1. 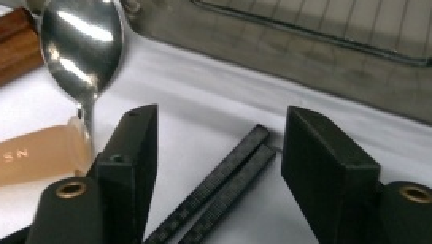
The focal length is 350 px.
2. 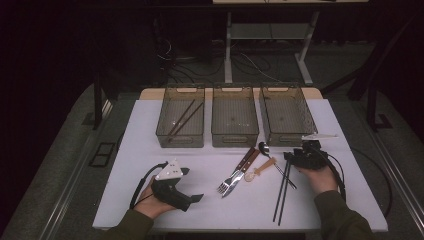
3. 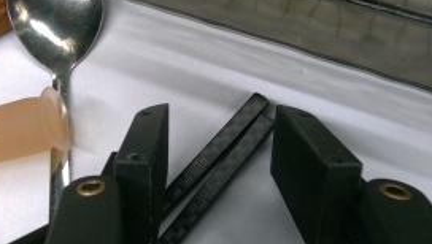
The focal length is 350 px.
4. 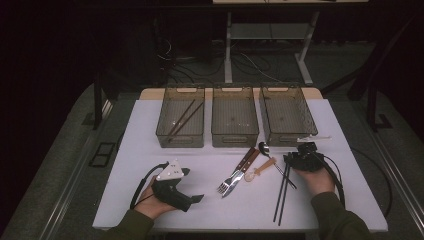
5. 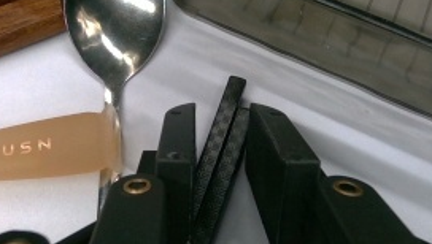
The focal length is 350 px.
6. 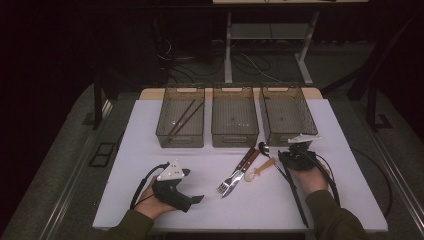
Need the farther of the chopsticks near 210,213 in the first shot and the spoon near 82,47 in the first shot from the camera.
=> the spoon
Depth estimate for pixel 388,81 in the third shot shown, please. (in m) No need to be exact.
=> about 0.12 metres
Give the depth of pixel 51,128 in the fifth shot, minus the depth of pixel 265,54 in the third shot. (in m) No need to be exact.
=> -0.03 metres
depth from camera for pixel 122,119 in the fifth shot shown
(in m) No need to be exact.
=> about 0.12 metres
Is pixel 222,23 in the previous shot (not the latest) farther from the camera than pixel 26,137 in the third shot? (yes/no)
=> yes
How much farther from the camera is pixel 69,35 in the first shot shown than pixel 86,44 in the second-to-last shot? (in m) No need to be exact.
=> 0.02 metres
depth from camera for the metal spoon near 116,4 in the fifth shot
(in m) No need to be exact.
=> about 0.12 metres
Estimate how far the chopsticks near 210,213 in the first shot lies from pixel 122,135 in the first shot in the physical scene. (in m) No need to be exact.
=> about 0.05 metres
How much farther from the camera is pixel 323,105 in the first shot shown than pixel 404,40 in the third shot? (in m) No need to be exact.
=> 0.03 metres
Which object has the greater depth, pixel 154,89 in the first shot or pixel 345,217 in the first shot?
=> pixel 154,89 in the first shot
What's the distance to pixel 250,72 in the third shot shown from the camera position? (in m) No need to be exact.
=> about 0.12 metres
